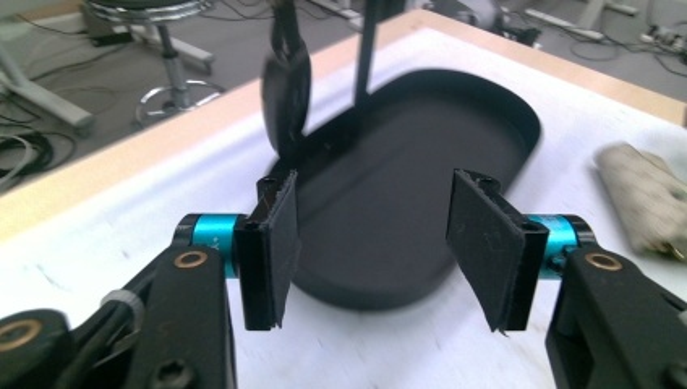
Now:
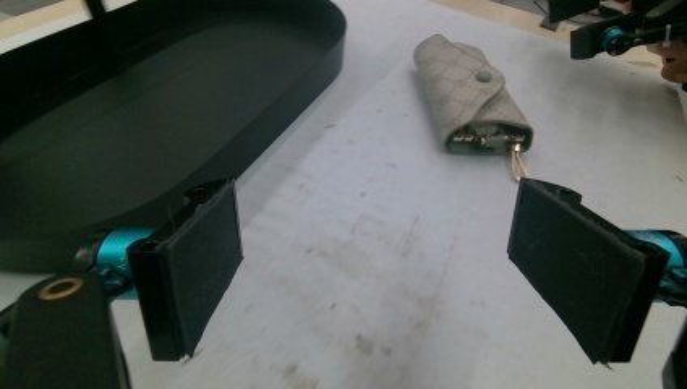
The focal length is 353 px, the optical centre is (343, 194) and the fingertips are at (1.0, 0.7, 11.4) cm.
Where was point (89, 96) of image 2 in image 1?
[339, 166]
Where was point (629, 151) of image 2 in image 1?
out of view
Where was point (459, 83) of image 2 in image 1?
[654, 197]
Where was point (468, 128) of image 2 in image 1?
[666, 242]
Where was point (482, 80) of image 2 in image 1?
[676, 196]
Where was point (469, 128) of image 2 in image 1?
[666, 242]
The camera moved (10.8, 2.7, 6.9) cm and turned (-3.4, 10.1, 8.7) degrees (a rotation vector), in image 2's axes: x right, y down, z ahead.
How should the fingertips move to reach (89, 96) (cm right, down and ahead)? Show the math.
Same point in image 1: (339, 166)
Lens distortion: small
With the camera's turn undone = (339, 166) rotated by (3.4, -10.1, -8.7) degrees = (270, 150)
Parallax in x = 270 - 89 = 181 px
Pixels from centre = 270 - 343 = -73 px
Depth = (focal length · move right - pixels from centre · move ahead) / parallax = (353 · 10.8 - (-73) · 6.9) / 181 = (3812.4 - (-503.7)) / 181 = 4316.1 / 181 = 23.8 cm
Right of the camera ≈ -17.3 cm
Down from the camera ≈ -6.7 cm
From the fingertips = (right, down, depth) - fingertips = (-17.3, -6.7, 23.8) - (1.0, 0.7, 11.4) = (-18.3, -7.4, 12.4) cm
Between the fingers? no
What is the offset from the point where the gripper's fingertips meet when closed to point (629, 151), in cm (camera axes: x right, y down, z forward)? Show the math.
Same point in image 1: out of view, so can't triangulate
Depth ≈ 25.8 cm
Right of the camera ≈ 21.1 cm
Down from the camera ≈ -3.2 cm
From the fingertips = (right, down, depth) - fingertips = (21.1, -3.2, 25.8) - (1.0, 0.7, 11.4) = (20.1, -3.9, 14.4) cm
Between the fingers? no
